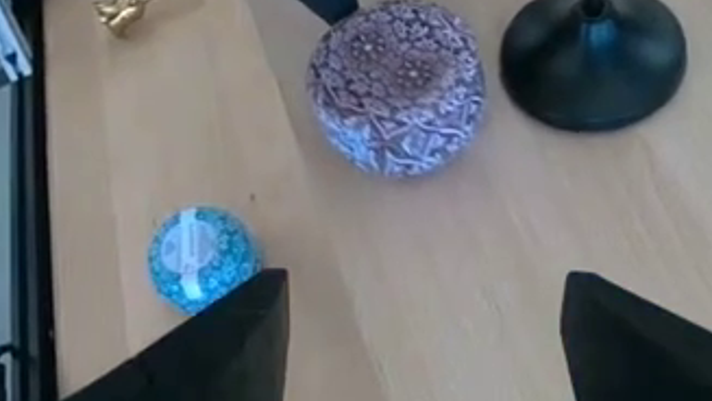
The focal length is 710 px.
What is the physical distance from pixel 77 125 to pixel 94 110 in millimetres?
17

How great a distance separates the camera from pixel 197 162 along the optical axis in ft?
1.593

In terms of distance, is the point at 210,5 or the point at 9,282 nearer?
the point at 9,282

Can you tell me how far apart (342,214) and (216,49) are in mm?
306

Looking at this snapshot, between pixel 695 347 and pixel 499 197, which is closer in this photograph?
pixel 695 347

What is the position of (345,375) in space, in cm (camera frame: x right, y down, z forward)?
(-0.6, 9.5, 39.0)

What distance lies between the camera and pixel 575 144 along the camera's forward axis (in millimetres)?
256

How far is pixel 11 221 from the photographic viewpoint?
506 millimetres

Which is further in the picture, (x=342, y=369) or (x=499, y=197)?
(x=342, y=369)

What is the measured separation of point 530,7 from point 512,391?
145 mm

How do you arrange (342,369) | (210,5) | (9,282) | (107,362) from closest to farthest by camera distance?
1. (342,369)
2. (107,362)
3. (9,282)
4. (210,5)

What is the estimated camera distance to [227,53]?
526 millimetres

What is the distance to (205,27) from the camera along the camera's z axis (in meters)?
0.544

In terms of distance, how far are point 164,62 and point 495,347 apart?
1.295 feet

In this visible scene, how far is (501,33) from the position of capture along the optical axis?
0.947 ft

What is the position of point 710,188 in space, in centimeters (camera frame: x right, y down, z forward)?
(11.9, -0.4, 23.5)

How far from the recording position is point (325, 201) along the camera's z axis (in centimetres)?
27.3

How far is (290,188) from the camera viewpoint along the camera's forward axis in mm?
456

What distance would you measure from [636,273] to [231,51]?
375 millimetres

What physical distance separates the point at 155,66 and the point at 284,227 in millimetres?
187

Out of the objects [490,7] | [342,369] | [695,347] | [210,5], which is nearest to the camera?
[695,347]

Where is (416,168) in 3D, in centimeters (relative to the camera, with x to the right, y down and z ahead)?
(2.1, -1.1, 24.0)

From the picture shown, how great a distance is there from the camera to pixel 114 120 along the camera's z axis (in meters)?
0.523
